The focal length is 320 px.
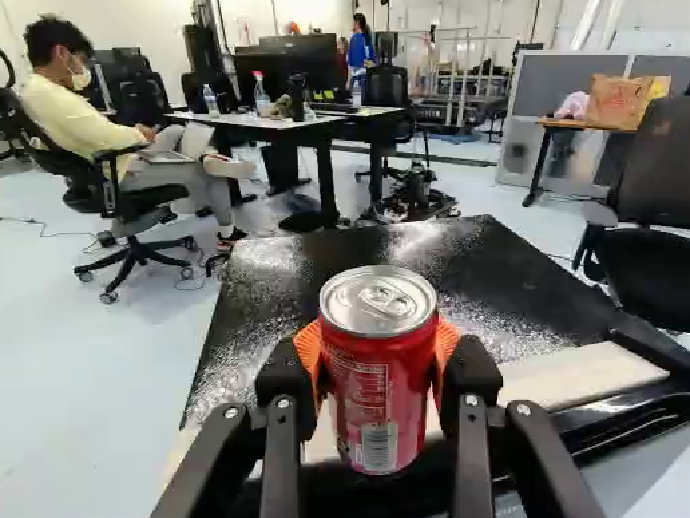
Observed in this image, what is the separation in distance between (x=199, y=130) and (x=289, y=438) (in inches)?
79.94

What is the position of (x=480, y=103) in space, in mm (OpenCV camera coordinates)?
(2240, -2547, 5124)

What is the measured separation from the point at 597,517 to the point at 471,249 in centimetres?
42.8

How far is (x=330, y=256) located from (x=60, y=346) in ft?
5.58

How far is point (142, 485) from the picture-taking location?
97.6cm

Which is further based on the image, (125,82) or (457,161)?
(457,161)

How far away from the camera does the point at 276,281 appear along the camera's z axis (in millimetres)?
425

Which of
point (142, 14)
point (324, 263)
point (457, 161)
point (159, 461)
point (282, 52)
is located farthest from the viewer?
point (142, 14)

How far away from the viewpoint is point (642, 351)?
10.84 inches

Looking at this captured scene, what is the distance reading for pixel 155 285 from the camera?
194.3 centimetres

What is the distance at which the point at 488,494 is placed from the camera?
0.09m

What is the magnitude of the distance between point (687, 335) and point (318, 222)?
91.23 inches

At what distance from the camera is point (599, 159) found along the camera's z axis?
2676mm

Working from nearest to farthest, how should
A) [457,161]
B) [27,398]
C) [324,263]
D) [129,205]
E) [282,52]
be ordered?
[324,263] < [27,398] < [129,205] < [282,52] < [457,161]

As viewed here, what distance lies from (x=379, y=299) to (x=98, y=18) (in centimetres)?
663.9

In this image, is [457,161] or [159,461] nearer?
[159,461]

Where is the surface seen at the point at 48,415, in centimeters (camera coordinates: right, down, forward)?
(-106.5, 56.8, 122.1)

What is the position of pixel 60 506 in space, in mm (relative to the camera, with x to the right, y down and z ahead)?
(-809, 707, 937)

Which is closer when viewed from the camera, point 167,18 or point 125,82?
point 125,82

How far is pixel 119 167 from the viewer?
5.093ft

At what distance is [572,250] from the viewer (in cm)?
201.8

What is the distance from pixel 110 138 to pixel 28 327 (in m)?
1.04

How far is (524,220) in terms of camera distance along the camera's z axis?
2.48 meters
